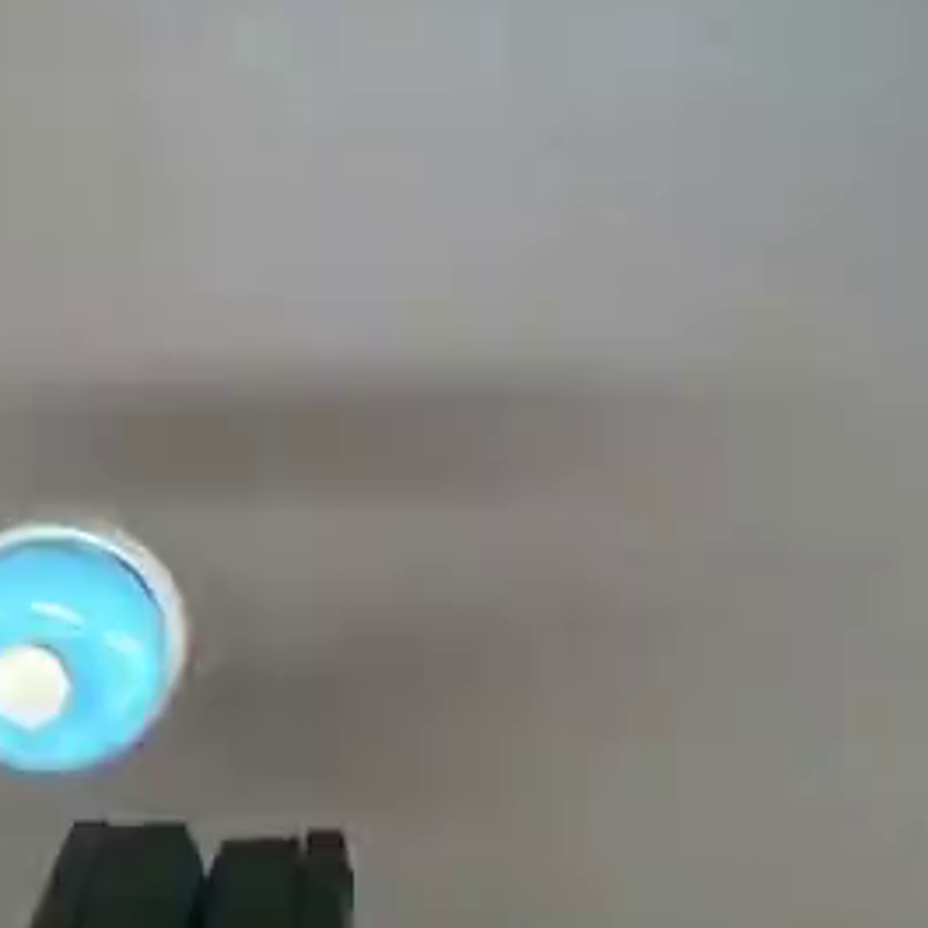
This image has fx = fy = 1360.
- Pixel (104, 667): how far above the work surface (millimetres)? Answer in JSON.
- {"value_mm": 28}
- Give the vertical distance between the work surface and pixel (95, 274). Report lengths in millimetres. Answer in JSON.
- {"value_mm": 0}
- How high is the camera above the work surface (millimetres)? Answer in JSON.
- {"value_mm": 336}
